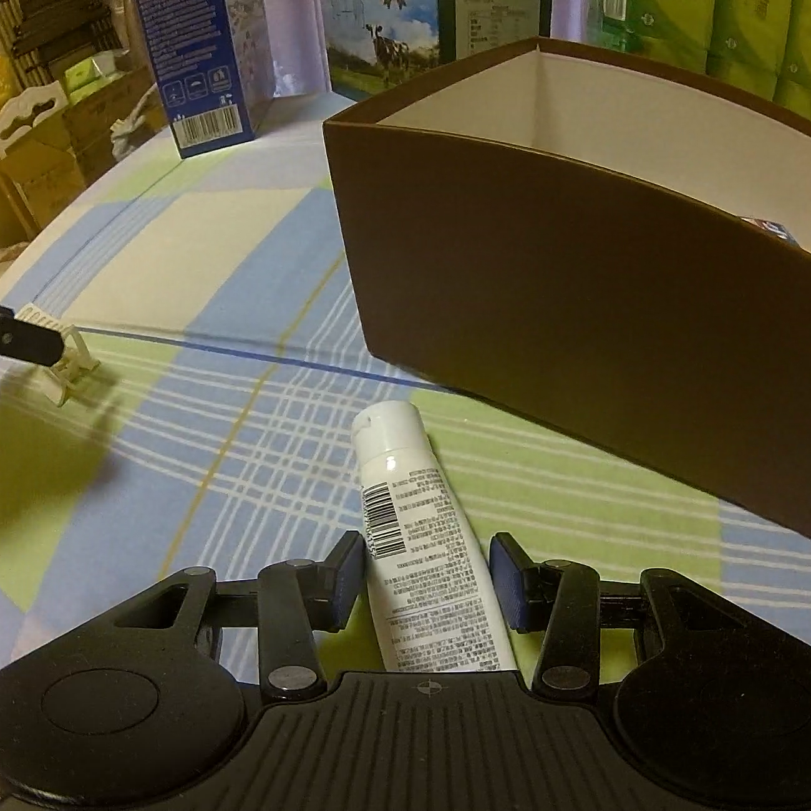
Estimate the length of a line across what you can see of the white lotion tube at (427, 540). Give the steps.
Actual span ≈ 3.2 cm
Endpoints: (368, 557), (470, 529)
Apparent span = √((470 − 368)² + (557 − 529)²) = 106 px
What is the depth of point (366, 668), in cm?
14.6
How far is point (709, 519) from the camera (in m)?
0.17
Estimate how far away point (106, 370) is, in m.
0.24
